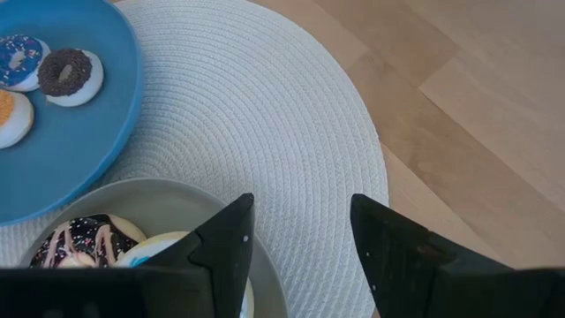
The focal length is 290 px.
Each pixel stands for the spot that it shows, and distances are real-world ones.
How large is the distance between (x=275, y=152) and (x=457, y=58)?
6.00 inches

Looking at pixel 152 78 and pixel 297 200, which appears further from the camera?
pixel 152 78

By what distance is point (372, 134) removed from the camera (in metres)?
0.20

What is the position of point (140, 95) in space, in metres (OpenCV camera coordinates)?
(-0.106, -0.048, 0.212)

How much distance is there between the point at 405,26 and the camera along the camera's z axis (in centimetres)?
22.5

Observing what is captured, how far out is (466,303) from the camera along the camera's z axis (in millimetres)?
51

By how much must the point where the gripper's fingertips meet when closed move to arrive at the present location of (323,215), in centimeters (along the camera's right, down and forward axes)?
(1.6, 1.8, 8.1)

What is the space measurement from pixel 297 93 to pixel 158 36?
0.14 meters

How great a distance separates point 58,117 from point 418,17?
0.31 m

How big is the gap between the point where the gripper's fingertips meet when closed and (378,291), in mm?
36

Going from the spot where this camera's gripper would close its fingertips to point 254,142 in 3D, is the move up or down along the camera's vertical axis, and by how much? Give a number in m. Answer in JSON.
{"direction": "up", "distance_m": 0.032}

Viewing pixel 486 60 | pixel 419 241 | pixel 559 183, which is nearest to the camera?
pixel 419 241

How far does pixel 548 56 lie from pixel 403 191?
0.14m

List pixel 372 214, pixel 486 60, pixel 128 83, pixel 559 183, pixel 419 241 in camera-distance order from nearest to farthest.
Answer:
1. pixel 419 241
2. pixel 372 214
3. pixel 559 183
4. pixel 486 60
5. pixel 128 83

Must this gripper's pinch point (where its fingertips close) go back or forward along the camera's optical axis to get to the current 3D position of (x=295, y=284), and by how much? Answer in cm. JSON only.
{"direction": "forward", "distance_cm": 7.1}

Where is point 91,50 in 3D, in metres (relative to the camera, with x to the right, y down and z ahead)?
(-0.170, -0.097, 0.249)

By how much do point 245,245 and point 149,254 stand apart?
9.2cm

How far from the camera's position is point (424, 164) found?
0.19 metres

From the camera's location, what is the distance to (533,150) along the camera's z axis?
18.4 centimetres

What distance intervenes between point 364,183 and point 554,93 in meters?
0.14

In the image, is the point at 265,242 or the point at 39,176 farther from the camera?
the point at 39,176

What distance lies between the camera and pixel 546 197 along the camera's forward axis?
17.4 centimetres

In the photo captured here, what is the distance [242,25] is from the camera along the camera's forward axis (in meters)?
0.25

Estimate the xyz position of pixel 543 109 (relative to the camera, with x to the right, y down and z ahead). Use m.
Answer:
(0.175, -0.034, 0.190)

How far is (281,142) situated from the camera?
8.27 inches

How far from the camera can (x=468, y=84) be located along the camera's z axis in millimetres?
204

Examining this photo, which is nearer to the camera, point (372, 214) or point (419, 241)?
point (419, 241)
